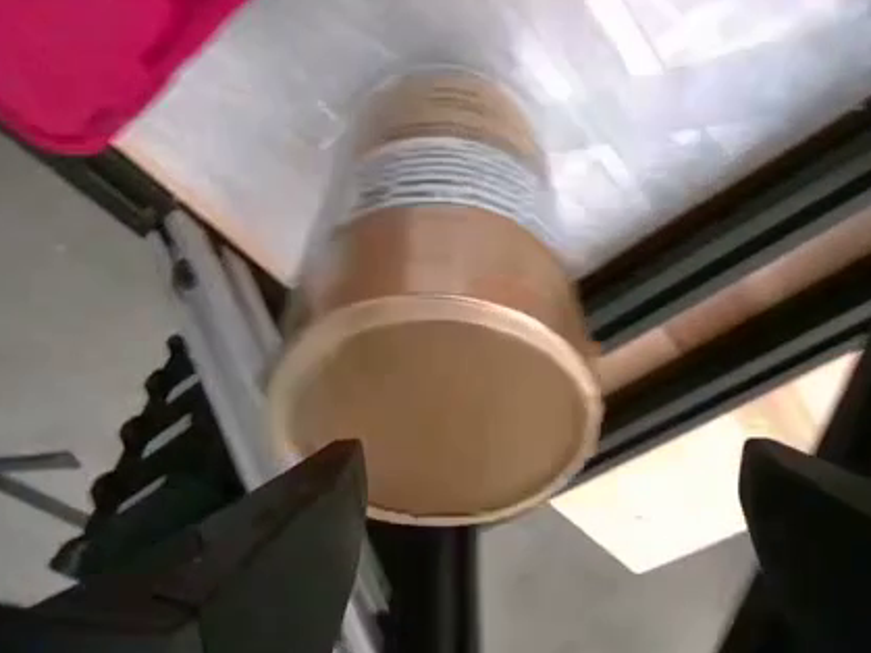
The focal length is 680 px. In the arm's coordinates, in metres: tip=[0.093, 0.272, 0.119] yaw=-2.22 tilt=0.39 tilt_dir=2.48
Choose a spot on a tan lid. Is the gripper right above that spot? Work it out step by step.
Tan lid: at (435, 377)
Where the gripper would land: (556, 392)
Error right in the picture ≈ -0.022 m
Error up in the picture ≈ 0.004 m
Picture right, in the arm's axes = (cos(yaw), sin(yaw)) = (cos(-2.22), sin(-2.22)) = (-0.605, -0.797)
Picture up, in the arm's axes = (-sin(yaw), cos(yaw)) = (0.797, -0.605)
Move = error right × picture right + error up × picture up = -0.022 × (-0.605, -0.797) + 0.004 × (0.797, -0.605) = (0.016, 0.015) m
New position = tip + move = (0.093, 0.272) + (0.016, 0.015) = (0.109, 0.287) m
Length of the move = √(0.016² + 0.015²) = 0.022 m
Lined up (within 0.02 m)? 0.022 ≥ 0.02, so no
